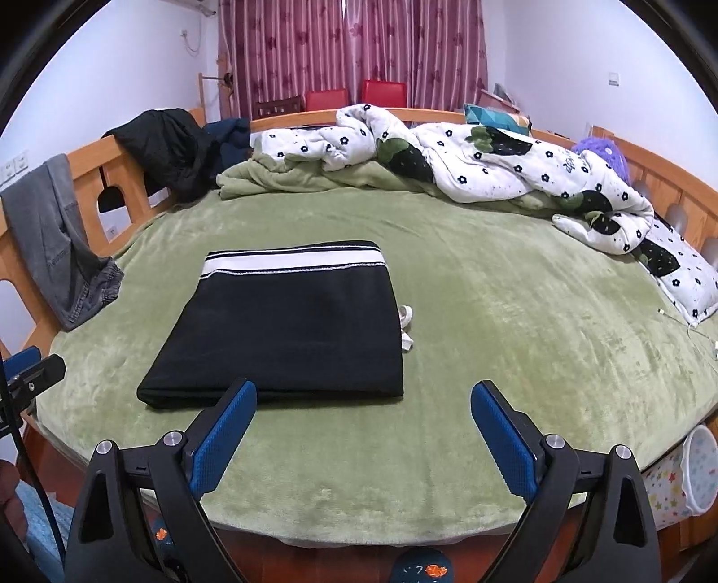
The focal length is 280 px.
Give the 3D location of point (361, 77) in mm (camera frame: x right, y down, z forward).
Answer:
(-25, -1933, 1760)

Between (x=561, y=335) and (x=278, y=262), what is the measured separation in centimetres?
45.1

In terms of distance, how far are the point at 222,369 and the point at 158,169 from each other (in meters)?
0.880

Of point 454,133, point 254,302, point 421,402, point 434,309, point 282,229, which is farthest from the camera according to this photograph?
point 454,133

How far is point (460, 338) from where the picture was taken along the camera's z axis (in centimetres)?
35.7

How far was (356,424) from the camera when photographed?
27.0 cm

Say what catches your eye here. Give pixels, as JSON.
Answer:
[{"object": "white drawstring", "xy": [406, 342]}]

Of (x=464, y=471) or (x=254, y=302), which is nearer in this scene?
(x=464, y=471)

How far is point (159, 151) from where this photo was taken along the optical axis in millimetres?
648

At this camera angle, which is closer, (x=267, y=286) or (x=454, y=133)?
(x=267, y=286)

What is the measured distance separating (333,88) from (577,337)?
248.5 centimetres

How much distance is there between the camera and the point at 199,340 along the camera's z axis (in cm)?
31.2

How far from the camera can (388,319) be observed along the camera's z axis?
1.079ft

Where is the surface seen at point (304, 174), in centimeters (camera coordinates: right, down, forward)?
(-19.4, -42.0, 80.4)

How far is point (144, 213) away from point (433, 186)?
1.003 metres

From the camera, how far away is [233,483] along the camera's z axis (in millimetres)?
212

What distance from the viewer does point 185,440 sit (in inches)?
2.54

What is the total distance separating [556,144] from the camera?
0.925 metres
